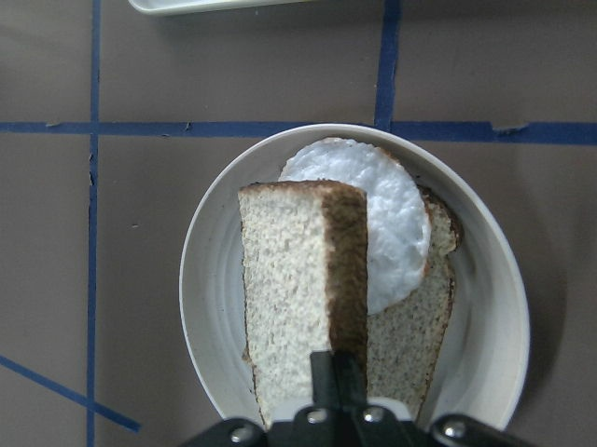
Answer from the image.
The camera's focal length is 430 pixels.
Question: What's the depth to pixel column 528, row 165?
Answer: 19.8 centimeters

Question: Out of pixel column 422, row 284 and pixel column 316, row 101, which one is the farther away?
Answer: pixel column 316, row 101

Question: Who's closer to the camera, pixel column 224, row 219 or pixel column 541, row 100?
Answer: pixel column 541, row 100

Question: Please tell me whether pixel column 395, row 270 or pixel column 293, row 45 is farther from the camera.
Answer: pixel column 293, row 45

